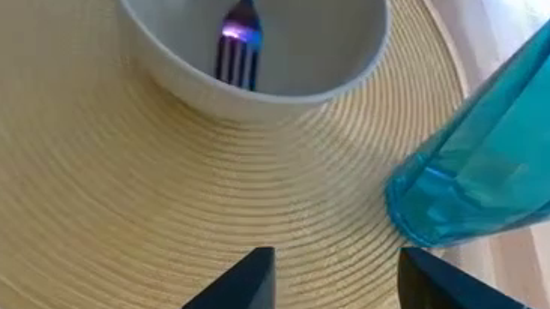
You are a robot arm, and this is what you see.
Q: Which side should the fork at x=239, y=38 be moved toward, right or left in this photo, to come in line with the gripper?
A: Right.
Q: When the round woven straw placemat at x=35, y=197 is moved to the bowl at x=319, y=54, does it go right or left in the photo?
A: Right.
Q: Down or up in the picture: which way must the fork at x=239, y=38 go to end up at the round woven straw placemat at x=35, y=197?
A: Down.
